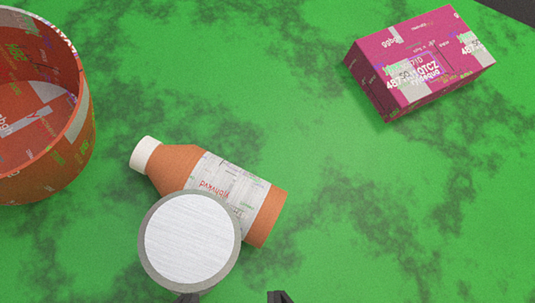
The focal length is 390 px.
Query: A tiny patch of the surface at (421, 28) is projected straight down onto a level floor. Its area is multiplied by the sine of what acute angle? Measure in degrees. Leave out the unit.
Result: 90
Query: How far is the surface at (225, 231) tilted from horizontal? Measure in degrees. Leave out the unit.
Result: 0
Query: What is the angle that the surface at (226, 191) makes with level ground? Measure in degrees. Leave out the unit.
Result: 9
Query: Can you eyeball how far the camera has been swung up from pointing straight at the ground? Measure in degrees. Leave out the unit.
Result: 24
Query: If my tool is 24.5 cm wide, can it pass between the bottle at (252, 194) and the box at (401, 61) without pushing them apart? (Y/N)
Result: N.
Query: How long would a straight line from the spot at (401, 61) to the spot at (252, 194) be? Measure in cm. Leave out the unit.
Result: 21.5
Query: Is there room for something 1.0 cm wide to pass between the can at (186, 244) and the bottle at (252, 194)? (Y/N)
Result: N.
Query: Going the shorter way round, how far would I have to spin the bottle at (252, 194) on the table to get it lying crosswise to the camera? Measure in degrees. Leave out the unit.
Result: 25
